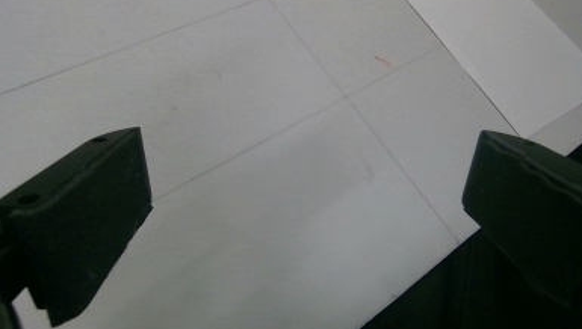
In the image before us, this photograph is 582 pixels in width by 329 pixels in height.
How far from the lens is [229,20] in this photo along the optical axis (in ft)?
0.692

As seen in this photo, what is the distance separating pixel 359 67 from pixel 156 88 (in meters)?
0.126

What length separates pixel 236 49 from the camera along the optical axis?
20.4 centimetres

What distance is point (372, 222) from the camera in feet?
0.581

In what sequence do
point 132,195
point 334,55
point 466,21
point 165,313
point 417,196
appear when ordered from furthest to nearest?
1. point 466,21
2. point 334,55
3. point 417,196
4. point 165,313
5. point 132,195

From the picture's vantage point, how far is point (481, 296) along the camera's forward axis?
17.1 cm

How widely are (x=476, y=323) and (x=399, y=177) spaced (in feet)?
0.275

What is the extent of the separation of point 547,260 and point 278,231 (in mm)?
117

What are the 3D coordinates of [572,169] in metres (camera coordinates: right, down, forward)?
(0.057, 0.001, 0.067)

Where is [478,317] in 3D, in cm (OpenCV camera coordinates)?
(9.6, 7.8, 16.7)

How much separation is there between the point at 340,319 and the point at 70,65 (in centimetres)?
19.7

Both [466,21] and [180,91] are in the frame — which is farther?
[466,21]

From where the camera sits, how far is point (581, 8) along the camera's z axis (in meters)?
0.274

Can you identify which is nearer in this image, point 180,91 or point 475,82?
point 180,91

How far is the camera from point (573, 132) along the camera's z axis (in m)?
0.226

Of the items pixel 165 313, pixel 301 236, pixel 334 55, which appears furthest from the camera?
pixel 334 55

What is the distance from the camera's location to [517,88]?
9.12 inches

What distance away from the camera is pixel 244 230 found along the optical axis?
16.4cm

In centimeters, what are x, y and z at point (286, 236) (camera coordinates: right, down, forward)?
(-0.2, 3.6, 16.6)

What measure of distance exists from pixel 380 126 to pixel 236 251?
0.112 meters

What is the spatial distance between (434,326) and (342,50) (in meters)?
0.170

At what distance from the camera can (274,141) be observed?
18.5 cm
